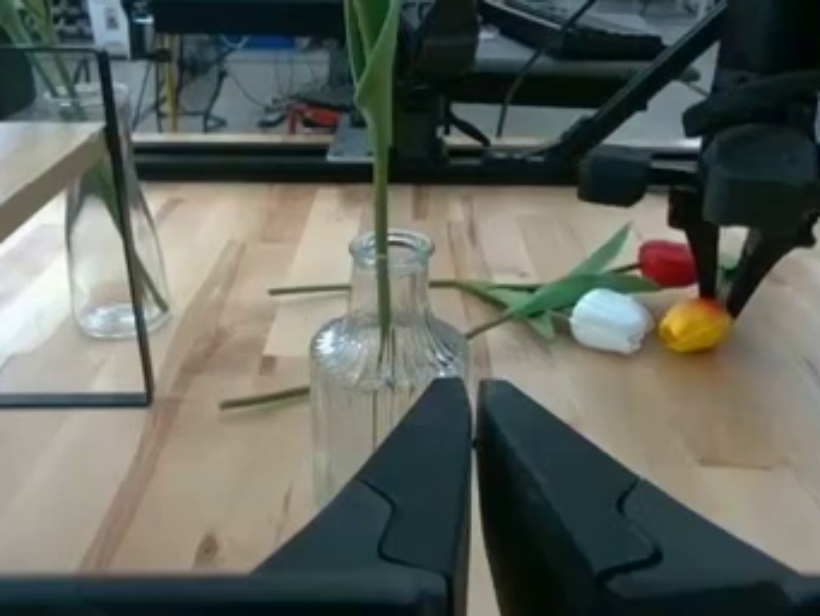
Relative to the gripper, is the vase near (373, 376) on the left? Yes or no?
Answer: Yes.
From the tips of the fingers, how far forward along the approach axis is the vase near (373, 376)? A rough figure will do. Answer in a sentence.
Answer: The forward offset of the vase near (373, 376) from the gripper's fingertips along the approach axis is 5 in.
